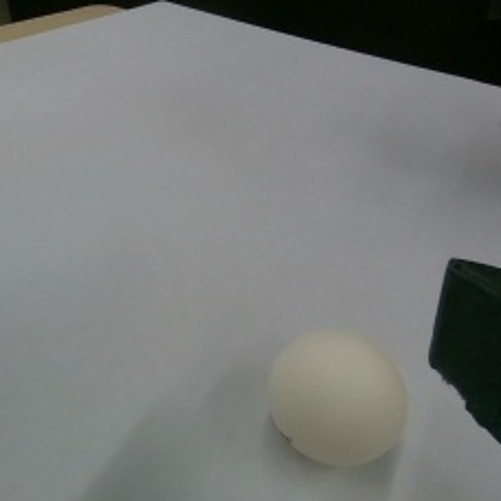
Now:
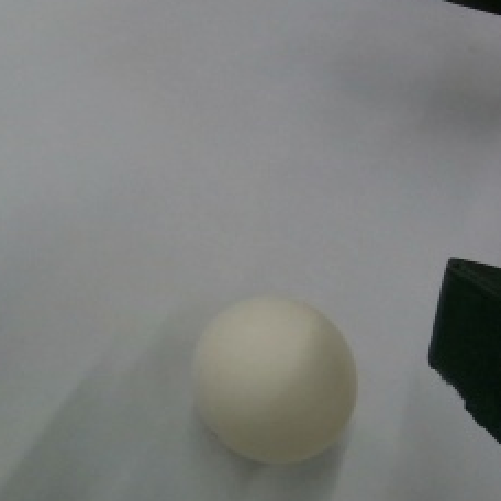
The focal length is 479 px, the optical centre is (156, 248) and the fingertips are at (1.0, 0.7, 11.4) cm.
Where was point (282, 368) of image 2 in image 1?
[345, 383]
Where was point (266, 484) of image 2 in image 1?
[333, 486]
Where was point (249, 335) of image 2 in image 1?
[316, 357]
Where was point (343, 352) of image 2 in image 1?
[395, 375]
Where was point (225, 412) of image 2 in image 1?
[298, 418]
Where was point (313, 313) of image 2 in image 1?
[369, 343]
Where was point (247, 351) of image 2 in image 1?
[316, 370]
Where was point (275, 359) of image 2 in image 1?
[340, 376]
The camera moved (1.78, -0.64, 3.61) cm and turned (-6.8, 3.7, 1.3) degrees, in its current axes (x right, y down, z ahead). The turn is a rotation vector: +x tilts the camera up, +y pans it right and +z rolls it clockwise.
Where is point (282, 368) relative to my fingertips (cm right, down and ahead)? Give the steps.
Same point in image 1: (345, 383)
Lens distortion: small
Without the rotation = (345, 383) rotated by (6.8, -3.7, -1.3) degrees = (308, 317)
Disparity in y = 317 - 368 = -51 px
Pixels from centre = 317 - 248 = 69 px
Depth = (focal length × move down - pixels from centre × move ahead) / disparity = (479 × (-0.64) - 69 × 3.61) / (-51) = (-306.56 - 249.09) / (-51) = -555.65 / (-51) = 10.9 cm
Right of the camera = (x - centre x) × depth / focal length = (282 - 156) × 10.9 / 479 = 2.9 cm
Down from the camera = (y - centre y) × depth / focal length = (368 - 248) × 10.9 / 479 = 2.7 cm
Offset = (right, down, depth) - fingertips = (2.9, 2.7, 10.9) - (1.0, 0.7, 11.4) = (1.9, 2.0, -0.5) cm
Between the fingers? maybe
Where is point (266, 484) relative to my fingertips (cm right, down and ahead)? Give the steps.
Same point in image 1: (333, 486)
Lens distortion: small
Without the rotation = (333, 486) rotated by (6.8, -3.7, -1.3) degrees = (295, 411)
Disparity in y = 411 - 484 = -73 px
Pixels from centre = 411 - 248 = 163 px
Depth = (focal length × move down - pixels from centre × move ahead) / disparity = (479 × (-0.64) - 163 × 3.61) / (-73) = (-306.56 - 588.43) / (-73) = -894.99 / (-73) = 12.3 cm
Right of the camera = (x - centre x) × depth / focal length = (266 - 156) × 12.3 / 479 = 2.8 cm
Down from the camera = (y - centre y) × depth / focal length = (484 - 248) × 12.3 / 479 = 6.1 cm
Offset = (right, down, depth) - fingertips = (2.8, 6.1, 12.3) - (1.0, 0.7, 11.4) = (1.8, 5.4, 0.9) cm
Between the fingers? no
